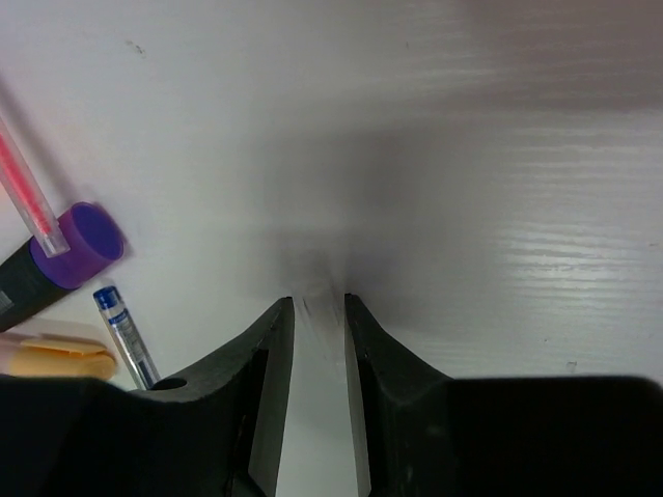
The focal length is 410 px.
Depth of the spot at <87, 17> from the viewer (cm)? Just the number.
13.5
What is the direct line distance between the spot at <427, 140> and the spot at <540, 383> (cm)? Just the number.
10.2
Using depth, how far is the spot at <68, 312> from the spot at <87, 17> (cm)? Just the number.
13.3
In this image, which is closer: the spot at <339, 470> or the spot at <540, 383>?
spot at <540, 383>
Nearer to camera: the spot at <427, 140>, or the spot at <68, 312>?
spot at <427, 140>
